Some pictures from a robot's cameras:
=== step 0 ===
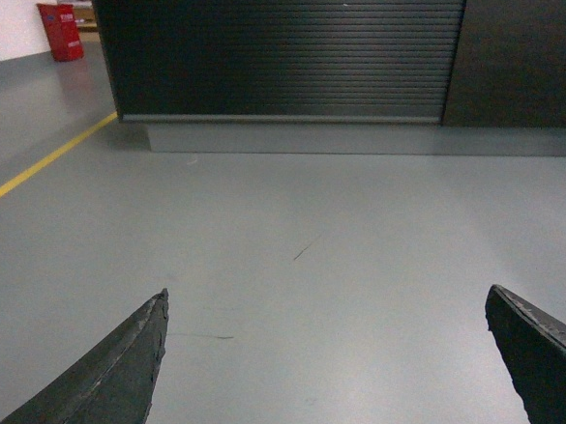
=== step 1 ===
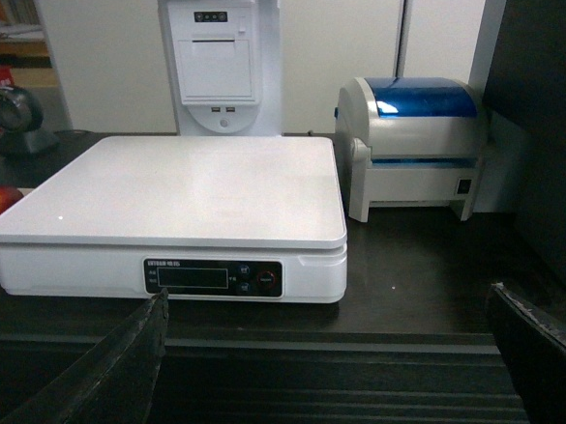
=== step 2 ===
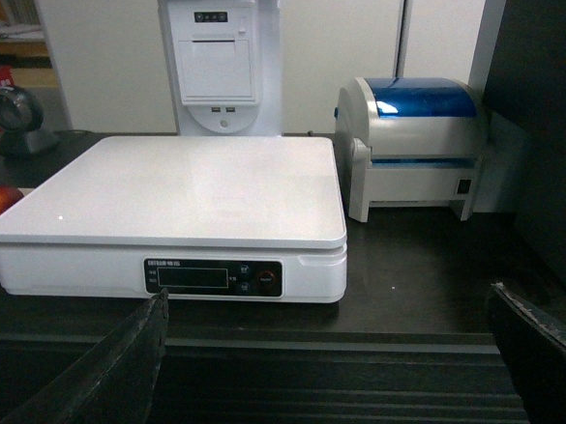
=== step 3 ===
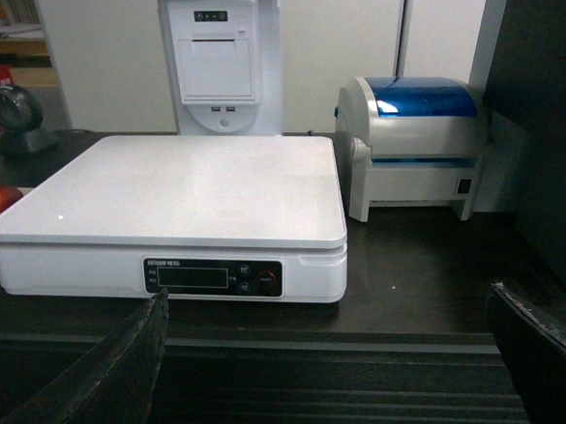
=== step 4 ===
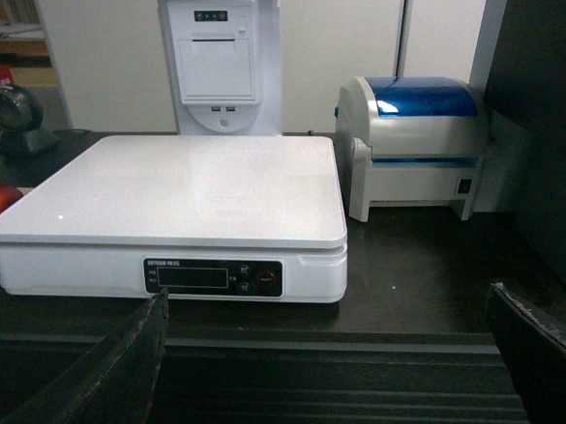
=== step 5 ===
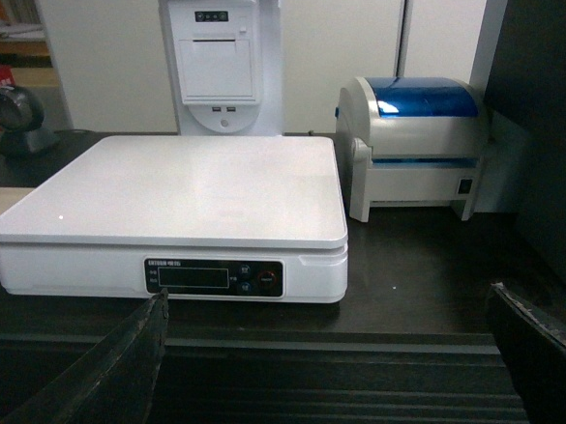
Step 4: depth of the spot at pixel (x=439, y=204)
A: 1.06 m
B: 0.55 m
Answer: B
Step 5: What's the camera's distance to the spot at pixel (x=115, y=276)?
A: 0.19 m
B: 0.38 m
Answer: B
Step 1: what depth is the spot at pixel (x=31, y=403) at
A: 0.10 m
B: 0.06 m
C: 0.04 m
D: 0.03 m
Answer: B
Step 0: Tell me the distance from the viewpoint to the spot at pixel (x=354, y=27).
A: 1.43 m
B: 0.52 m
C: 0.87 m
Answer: A
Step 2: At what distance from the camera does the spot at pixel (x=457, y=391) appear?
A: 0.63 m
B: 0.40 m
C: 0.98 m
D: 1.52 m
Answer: B
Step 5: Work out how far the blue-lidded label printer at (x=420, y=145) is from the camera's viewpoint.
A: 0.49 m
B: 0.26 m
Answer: A
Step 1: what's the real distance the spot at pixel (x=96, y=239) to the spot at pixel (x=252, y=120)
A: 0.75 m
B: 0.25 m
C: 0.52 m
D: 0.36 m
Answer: D
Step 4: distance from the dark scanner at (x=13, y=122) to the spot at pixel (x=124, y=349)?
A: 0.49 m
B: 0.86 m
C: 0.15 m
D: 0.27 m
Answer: B
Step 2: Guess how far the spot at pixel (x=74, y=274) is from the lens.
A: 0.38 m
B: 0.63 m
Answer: A
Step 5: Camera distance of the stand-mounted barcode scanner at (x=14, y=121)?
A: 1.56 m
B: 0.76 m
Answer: B
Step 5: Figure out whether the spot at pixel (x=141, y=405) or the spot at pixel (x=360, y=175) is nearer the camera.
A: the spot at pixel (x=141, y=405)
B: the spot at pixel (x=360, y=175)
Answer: A
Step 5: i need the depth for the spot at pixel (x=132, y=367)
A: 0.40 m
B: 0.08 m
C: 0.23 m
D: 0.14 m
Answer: B
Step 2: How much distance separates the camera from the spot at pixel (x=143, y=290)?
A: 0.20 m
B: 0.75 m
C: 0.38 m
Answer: C
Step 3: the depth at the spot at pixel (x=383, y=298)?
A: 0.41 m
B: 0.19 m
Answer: A
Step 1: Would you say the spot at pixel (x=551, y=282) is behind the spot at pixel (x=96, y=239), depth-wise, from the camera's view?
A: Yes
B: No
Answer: A
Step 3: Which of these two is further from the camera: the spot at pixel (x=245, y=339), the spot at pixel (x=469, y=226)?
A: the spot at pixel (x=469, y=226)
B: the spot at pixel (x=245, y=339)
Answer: A
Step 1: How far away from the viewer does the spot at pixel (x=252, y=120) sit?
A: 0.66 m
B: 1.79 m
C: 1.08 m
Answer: A
